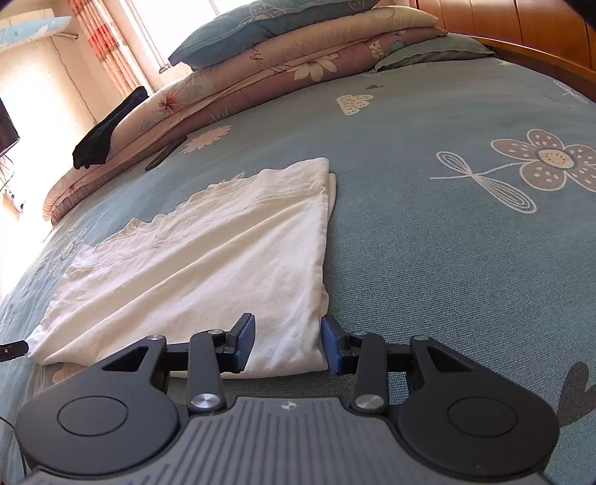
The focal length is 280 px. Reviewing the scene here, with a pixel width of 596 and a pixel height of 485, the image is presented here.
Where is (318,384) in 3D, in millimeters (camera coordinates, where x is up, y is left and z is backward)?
(-72, -17, -146)

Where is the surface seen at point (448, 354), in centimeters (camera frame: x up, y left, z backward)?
(-3.0, -4.9, -7.2)

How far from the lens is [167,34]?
5.693 feet

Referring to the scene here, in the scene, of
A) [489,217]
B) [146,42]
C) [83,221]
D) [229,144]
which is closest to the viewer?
[489,217]

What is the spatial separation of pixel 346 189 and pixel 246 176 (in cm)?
16.6

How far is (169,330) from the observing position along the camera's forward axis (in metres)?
0.188

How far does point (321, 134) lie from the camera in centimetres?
38.9

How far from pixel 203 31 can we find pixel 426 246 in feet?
2.738

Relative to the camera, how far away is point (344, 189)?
27.0 cm

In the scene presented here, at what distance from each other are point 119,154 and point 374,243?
1.045 metres

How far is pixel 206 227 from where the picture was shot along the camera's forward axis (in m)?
0.297

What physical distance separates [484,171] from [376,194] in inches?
4.60

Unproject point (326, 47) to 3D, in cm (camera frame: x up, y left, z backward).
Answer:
(62.1, -11.2, -65.3)

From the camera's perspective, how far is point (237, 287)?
0.680 feet

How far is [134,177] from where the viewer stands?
2.425ft

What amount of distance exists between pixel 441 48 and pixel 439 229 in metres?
0.769

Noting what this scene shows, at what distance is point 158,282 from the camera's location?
26.0 cm

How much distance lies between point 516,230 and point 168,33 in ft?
9.313

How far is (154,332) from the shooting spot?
0.192 meters

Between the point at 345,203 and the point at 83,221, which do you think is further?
the point at 83,221

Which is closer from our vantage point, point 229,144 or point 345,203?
point 345,203

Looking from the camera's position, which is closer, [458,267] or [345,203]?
[458,267]

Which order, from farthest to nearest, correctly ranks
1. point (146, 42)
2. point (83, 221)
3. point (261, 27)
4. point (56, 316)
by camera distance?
1. point (146, 42)
2. point (83, 221)
3. point (261, 27)
4. point (56, 316)
